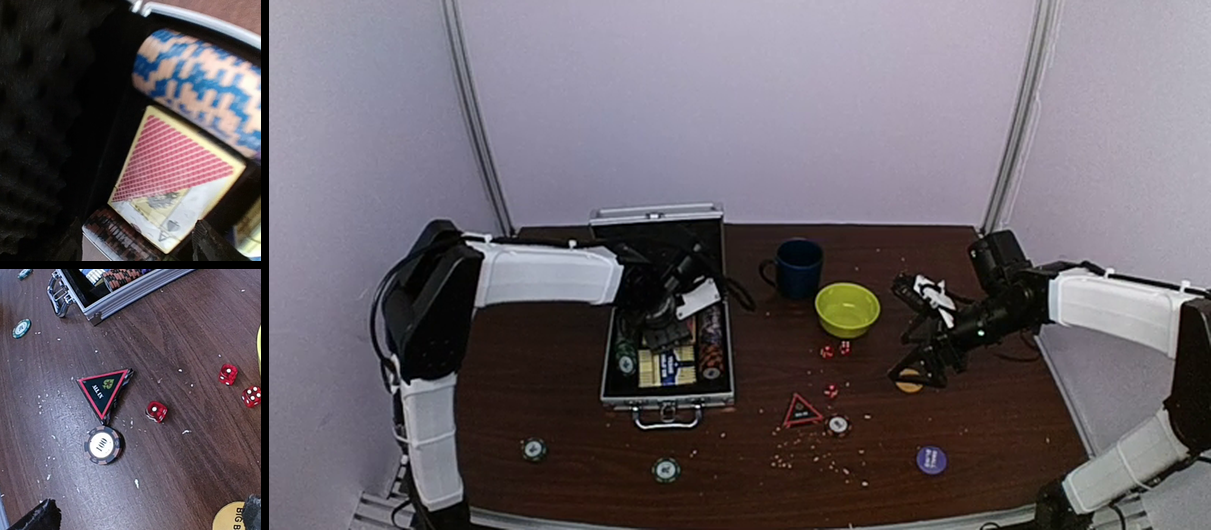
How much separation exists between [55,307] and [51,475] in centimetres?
25.1

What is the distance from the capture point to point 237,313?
237 millimetres

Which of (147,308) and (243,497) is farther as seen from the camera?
(147,308)

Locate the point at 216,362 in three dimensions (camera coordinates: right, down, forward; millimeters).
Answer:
(91, -40, 223)

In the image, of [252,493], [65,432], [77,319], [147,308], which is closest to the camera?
[252,493]

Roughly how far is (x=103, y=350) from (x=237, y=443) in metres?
0.188

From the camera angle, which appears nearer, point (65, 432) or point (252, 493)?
point (252, 493)

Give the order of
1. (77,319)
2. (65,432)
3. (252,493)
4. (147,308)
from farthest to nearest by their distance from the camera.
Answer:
(77,319) > (147,308) > (65,432) > (252,493)

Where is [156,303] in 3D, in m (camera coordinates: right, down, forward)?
(0.033, -0.127, 0.275)

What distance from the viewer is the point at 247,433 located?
189mm

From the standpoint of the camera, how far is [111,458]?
0.698 ft

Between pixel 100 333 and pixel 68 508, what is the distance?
21.7 cm

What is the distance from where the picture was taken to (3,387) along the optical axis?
1.000 ft

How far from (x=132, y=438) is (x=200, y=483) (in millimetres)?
80

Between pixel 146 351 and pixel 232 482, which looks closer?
pixel 232 482

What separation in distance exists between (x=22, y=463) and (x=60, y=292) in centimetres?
26.9

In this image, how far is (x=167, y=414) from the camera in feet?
0.718

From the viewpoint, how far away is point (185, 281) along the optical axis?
0.279 meters

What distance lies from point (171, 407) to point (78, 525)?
0.158m

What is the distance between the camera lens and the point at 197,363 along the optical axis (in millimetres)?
229

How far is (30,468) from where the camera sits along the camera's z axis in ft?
0.796

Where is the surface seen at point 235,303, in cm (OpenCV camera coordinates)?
(13.2, -12.3, 24.3)

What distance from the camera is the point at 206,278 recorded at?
0.889ft
